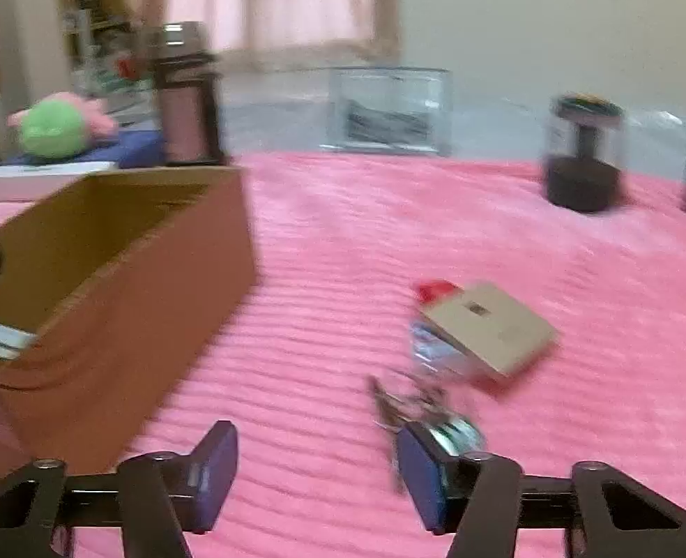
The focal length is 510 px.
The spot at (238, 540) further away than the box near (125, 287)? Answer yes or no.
No.
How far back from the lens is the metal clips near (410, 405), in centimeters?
Approximately 37.2 cm.
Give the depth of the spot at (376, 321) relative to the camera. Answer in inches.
Approximately 18.9 in.
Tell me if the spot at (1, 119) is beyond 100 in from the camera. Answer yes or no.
No.
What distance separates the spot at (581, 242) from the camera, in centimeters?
Approximately 57.7 cm.
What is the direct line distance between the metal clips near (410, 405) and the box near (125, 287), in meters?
Approximately 0.220 m.
